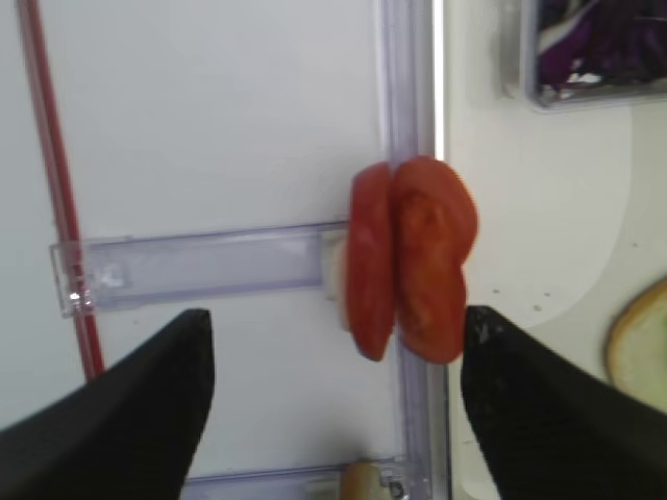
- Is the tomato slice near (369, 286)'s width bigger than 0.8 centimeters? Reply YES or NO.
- YES.
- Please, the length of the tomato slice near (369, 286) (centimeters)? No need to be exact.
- ~8 centimeters.
